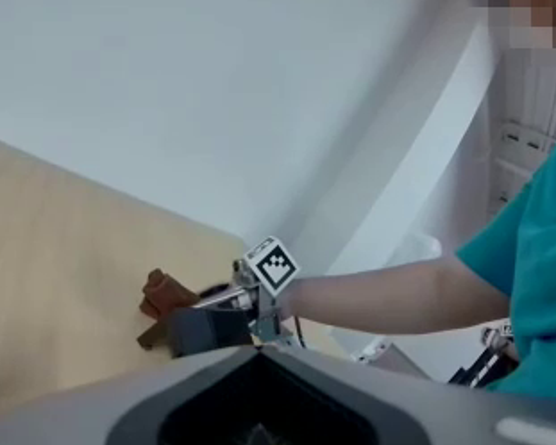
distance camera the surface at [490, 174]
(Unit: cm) 304.6 cm
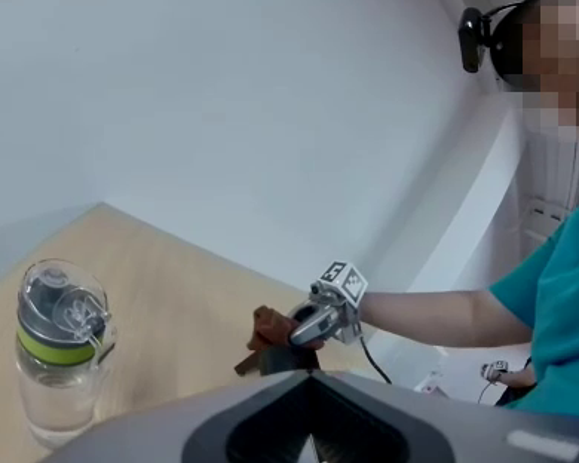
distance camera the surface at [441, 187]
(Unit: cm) 117.4 cm
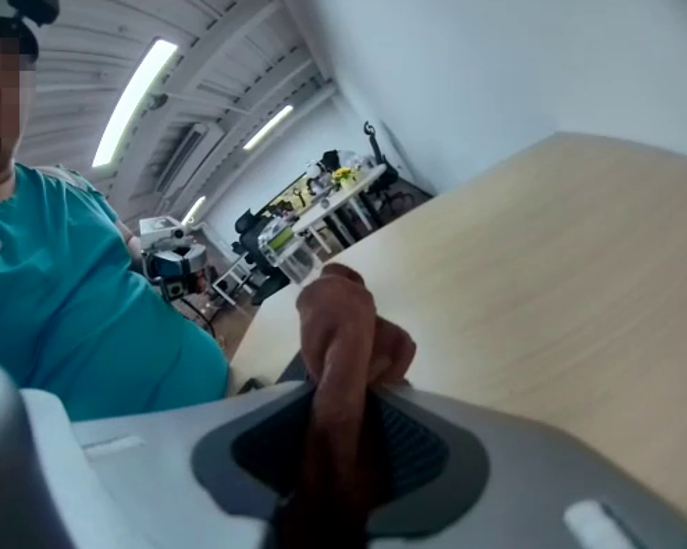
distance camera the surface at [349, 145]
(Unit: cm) 389.4 cm
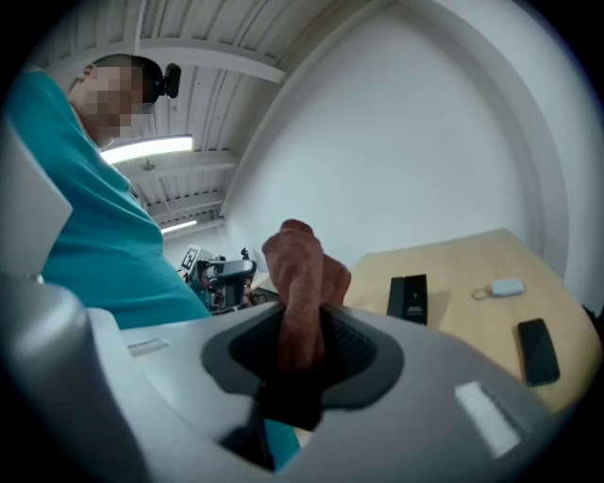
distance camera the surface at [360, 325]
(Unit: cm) 6.8 cm
